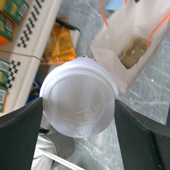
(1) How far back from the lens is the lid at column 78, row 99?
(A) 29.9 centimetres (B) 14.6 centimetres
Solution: (B) 14.6 centimetres
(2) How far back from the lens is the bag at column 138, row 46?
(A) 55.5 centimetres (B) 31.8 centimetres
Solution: (A) 55.5 centimetres
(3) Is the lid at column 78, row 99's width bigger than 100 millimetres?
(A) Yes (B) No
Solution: (B) No
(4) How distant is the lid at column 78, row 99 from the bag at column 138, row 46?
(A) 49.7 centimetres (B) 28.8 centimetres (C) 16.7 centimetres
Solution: (A) 49.7 centimetres
